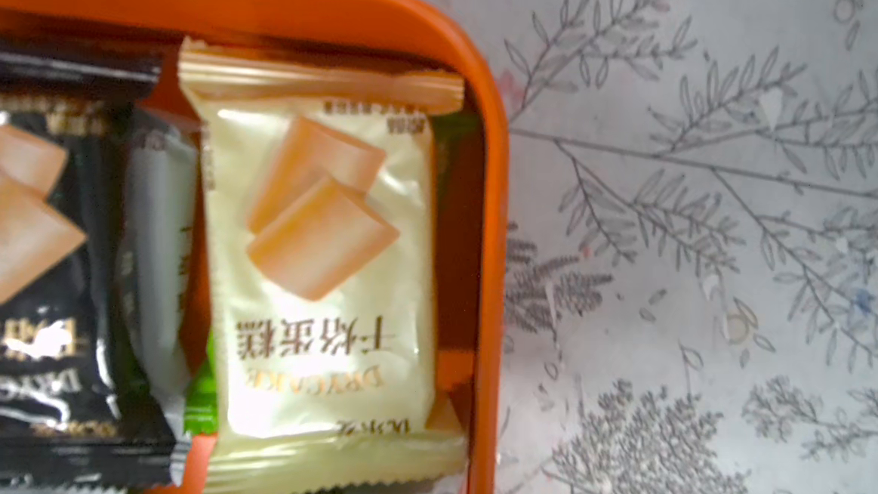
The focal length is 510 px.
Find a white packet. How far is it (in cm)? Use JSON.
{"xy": [163, 163], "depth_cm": 10.7}
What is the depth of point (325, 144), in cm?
9.5
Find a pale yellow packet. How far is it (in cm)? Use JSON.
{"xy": [318, 179], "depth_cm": 9.5}
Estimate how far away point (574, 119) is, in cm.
13.1
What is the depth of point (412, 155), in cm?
10.0
